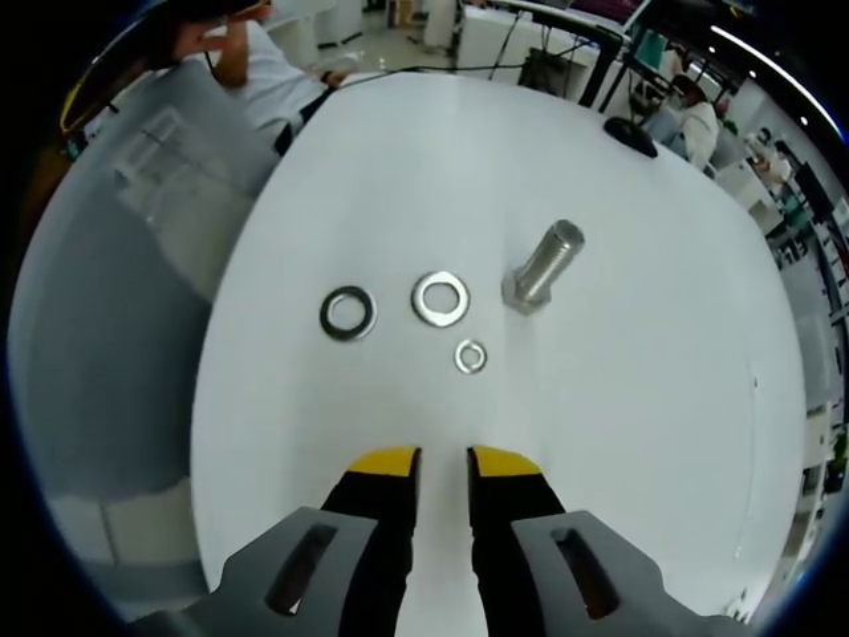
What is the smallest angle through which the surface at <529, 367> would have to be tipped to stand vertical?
90°
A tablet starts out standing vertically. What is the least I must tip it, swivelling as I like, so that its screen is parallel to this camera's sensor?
68°
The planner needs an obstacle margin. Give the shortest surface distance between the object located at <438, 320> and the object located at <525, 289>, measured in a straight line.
0.9 inches
